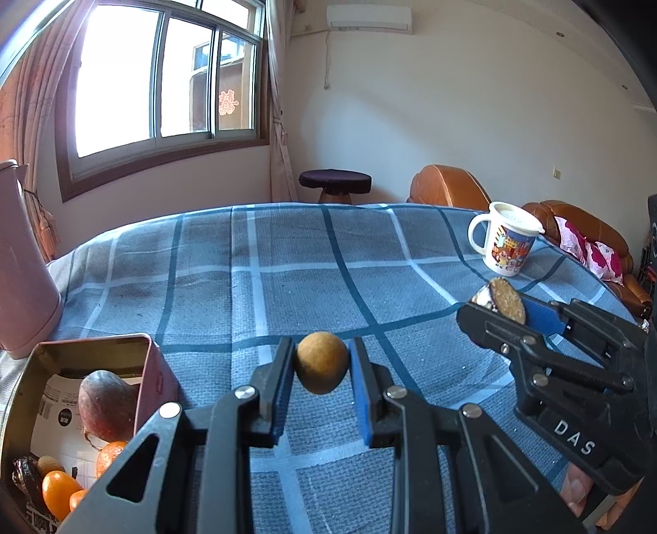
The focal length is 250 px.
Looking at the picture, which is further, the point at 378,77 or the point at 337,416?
the point at 378,77

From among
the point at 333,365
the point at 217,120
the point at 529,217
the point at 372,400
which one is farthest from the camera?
the point at 217,120

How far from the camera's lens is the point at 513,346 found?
8.7 centimetres

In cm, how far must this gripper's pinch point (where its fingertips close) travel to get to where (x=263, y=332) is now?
9.7

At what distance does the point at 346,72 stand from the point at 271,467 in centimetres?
263.6

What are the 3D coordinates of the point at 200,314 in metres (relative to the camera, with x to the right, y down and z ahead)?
(-0.122, 0.034, 0.233)

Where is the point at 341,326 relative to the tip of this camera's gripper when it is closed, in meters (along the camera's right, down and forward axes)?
(0.019, 0.008, 0.101)

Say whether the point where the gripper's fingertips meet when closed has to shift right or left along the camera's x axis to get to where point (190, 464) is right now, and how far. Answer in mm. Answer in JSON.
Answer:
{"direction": "left", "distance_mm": 41}

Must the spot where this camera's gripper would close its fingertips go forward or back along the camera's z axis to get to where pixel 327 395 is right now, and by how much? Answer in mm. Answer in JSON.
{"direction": "forward", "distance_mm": 36}

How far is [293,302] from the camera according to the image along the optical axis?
0.251 meters

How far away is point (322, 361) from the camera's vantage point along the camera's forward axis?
0.342 feet

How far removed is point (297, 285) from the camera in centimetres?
27.6

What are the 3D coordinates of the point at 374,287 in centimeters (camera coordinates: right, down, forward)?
(6.2, 0.7, 28.8)

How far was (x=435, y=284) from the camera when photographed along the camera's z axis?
0.960 ft

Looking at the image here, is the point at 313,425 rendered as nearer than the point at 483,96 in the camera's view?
Yes

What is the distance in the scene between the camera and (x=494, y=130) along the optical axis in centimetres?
162.6

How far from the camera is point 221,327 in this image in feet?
0.728

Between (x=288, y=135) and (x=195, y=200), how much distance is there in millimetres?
1358

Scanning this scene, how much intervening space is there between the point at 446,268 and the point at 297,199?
7.250ft

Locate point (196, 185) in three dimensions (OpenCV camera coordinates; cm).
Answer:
(-76.8, -58.7, 132.6)

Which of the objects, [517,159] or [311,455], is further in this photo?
[517,159]

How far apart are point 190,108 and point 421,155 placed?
1.960 m

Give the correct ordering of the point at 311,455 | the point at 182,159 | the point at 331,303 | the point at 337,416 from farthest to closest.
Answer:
the point at 182,159 > the point at 331,303 > the point at 337,416 > the point at 311,455

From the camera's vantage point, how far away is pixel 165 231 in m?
0.293

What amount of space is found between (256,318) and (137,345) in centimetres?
11.2

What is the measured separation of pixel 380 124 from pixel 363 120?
16.5 centimetres

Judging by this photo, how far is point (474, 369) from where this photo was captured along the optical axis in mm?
183
